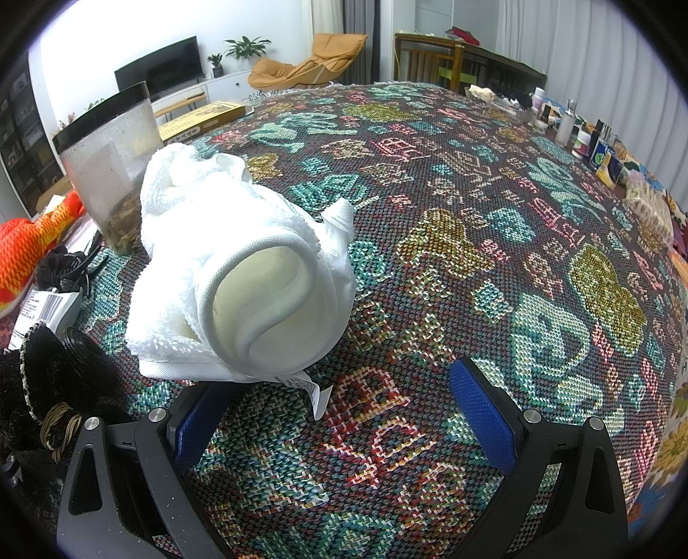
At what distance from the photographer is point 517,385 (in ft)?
0.332

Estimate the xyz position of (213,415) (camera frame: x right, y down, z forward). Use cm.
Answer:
(-4.8, 4.9, 8.3)

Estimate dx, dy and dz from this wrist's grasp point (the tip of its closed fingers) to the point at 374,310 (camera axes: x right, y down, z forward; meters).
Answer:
(0.016, -0.024, 0.003)

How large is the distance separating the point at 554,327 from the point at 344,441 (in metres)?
0.133

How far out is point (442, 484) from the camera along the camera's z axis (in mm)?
81

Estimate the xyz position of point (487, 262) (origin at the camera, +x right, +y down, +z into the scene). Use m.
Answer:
(0.092, -0.015, 0.149)

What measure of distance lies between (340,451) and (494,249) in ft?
0.498

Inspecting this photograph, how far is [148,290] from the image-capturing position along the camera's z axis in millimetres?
67

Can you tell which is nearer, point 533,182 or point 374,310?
point 374,310

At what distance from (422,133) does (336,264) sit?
28.1 cm

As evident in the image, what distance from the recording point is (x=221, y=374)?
7.2cm

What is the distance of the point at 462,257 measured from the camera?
0.494 ft

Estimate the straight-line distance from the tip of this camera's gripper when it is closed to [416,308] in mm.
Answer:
45

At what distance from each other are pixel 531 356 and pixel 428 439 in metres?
0.070

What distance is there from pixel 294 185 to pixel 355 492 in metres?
0.207

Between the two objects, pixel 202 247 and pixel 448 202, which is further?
pixel 448 202

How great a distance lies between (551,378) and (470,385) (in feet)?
0.204

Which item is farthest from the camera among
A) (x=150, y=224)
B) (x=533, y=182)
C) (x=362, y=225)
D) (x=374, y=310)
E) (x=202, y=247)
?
(x=533, y=182)

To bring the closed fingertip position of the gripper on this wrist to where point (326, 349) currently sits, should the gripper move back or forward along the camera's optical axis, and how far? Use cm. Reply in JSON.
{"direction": "back", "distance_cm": 4.0}

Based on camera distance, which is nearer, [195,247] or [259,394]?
[195,247]

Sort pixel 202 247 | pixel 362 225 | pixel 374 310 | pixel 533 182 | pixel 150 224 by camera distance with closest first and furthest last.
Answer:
pixel 202 247
pixel 150 224
pixel 374 310
pixel 362 225
pixel 533 182

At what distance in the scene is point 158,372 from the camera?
0.064 metres

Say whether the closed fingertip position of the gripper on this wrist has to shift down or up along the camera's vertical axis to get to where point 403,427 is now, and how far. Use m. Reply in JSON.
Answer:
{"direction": "down", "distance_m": 0.023}

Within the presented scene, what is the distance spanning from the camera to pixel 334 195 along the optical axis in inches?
7.54

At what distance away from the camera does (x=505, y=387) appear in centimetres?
10.1

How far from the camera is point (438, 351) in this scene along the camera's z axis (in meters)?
0.116

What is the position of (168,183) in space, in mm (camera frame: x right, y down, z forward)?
(-79, -47, 97)
